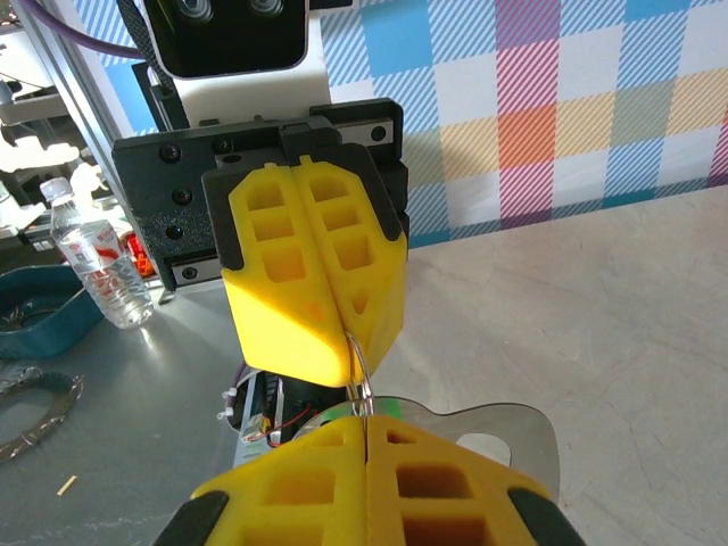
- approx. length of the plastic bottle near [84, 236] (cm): 23.1
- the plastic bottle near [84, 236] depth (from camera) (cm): 59.3
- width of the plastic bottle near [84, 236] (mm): 70
